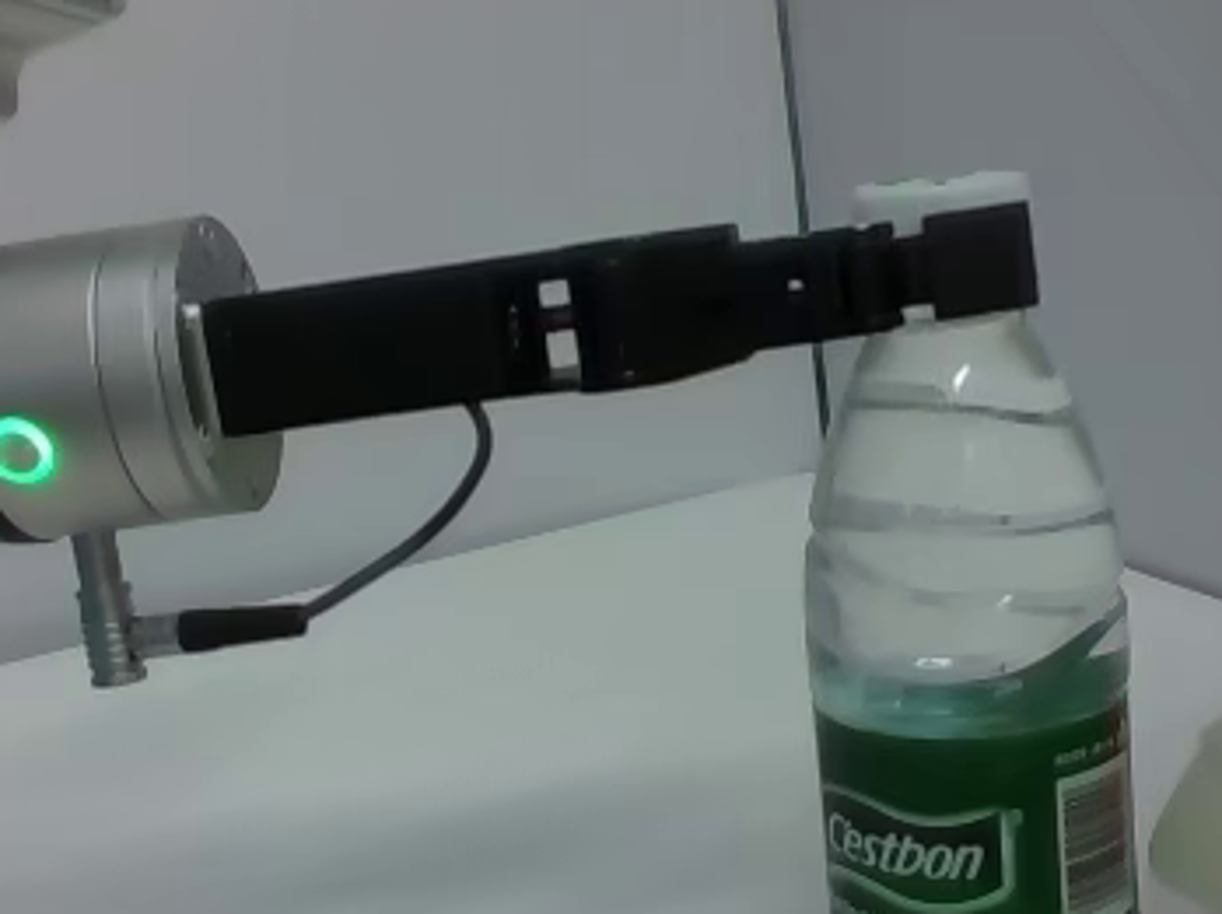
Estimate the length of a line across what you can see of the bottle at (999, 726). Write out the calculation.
True size ≈ 5.7 cm
Edge pixels: (818, 740), (1125, 717)
Apparent size = √((1125 − 818)² + (740 − 717)²) = 308 px
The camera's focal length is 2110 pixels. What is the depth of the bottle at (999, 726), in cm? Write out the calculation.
Distance from the camera = focal length × true size ÷ apparent size = 2110 × 5.7 ÷ 308 = 39.0 cm
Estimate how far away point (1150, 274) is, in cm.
68.9
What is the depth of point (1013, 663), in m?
0.380
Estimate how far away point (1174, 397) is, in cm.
69.3
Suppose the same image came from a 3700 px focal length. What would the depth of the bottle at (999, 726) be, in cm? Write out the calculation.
Distance from the camera = focal length × true size ÷ apparent size = 3700 × 5.7 ÷ 308 = 68.5 cm
